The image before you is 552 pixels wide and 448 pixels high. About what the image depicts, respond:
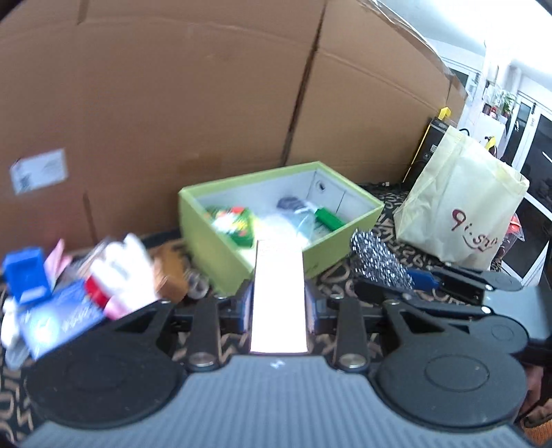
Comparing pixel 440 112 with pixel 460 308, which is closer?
pixel 460 308

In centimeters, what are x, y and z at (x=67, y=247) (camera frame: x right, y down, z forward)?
(-31.5, 3.5, 28.9)

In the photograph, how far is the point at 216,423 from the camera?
0.04 meters

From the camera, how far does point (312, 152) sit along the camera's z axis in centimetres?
49.2

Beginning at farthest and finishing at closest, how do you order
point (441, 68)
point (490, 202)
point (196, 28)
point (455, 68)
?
1. point (455, 68)
2. point (441, 68)
3. point (490, 202)
4. point (196, 28)

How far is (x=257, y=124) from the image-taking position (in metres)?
0.39

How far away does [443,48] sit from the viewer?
1992 mm

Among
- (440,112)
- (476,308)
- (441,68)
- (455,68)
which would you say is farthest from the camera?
(455,68)

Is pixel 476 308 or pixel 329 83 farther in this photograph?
pixel 329 83

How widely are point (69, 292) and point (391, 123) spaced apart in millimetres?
737

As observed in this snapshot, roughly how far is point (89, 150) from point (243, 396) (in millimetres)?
327

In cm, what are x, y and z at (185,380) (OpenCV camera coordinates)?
(-2.3, 4.0, 5.3)

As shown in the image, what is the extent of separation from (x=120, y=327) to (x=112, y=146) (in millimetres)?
281

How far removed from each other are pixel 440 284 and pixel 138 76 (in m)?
0.39

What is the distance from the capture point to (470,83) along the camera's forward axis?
190.6 centimetres

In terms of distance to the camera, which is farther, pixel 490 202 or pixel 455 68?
pixel 455 68

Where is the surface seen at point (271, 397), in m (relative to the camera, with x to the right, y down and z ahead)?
(-0.001, 0.040, 0.049)

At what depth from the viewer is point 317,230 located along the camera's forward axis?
434mm

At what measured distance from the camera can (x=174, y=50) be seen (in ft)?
0.78

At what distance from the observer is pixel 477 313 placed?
0.420 feet

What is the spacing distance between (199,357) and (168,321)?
0.092 ft

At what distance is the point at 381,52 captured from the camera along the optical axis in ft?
1.37

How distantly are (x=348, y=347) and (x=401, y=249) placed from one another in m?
0.48
